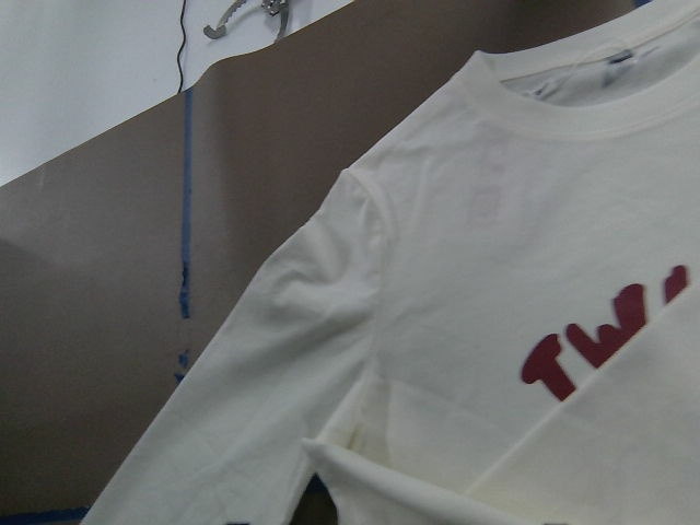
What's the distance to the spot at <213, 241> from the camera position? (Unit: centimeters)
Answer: About 44.7 cm
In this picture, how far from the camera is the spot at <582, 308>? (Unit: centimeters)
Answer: About 29.4 cm
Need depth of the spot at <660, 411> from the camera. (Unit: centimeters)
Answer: About 26.1 cm
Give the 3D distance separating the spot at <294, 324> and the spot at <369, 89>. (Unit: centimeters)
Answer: About 20.2 cm
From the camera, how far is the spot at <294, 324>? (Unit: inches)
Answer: About 15.0 in
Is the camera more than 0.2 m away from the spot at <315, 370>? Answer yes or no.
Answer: Yes
